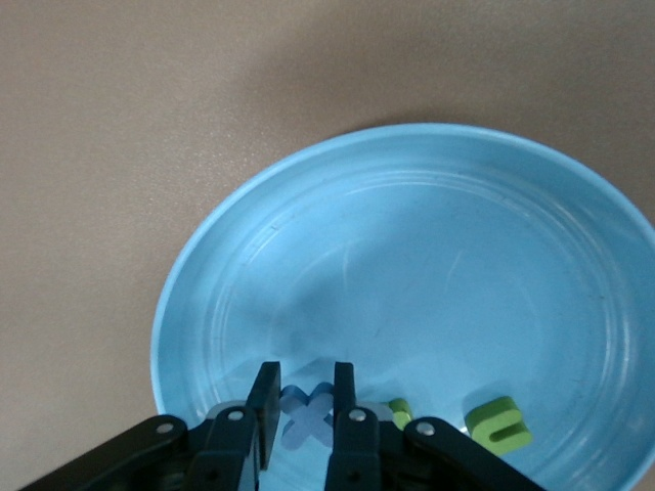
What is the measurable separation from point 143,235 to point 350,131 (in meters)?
0.095

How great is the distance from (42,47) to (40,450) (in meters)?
0.193

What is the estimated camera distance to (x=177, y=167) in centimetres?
15.5

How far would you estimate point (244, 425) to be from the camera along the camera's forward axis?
0.113 m

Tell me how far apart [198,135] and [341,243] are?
6.9 centimetres

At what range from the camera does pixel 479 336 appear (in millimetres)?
165

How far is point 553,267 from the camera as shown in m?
0.154

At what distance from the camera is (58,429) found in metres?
0.199

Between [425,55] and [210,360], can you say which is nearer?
[425,55]

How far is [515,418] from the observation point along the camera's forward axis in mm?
170

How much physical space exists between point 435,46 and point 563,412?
0.525ft

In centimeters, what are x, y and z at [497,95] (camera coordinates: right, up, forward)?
(6.0, 5.5, 14.1)

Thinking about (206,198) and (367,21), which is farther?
(206,198)

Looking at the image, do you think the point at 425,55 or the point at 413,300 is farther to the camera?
the point at 413,300

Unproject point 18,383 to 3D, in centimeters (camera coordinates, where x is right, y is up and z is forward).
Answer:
(-15.1, -6.5, 19.1)

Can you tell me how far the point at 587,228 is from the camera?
13.9cm

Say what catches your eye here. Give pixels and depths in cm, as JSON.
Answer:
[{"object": "green lower-case letter", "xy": [498, 425], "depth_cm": 17.1}]

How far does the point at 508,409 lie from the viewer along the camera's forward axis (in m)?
0.169
